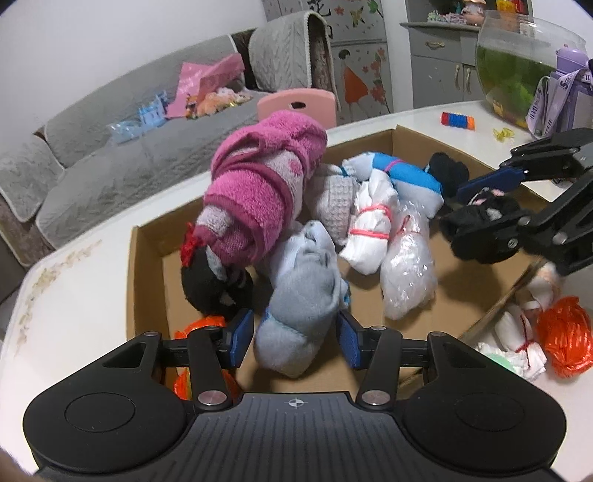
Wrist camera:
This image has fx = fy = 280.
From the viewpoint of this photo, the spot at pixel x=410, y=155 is 29.7cm away.
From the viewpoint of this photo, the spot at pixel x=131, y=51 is 99.5cm away.
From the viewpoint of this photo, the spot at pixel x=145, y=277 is 20.2cm away.
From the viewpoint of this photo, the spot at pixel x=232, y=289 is 17.7cm away.
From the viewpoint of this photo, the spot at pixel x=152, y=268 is 22.9cm away.
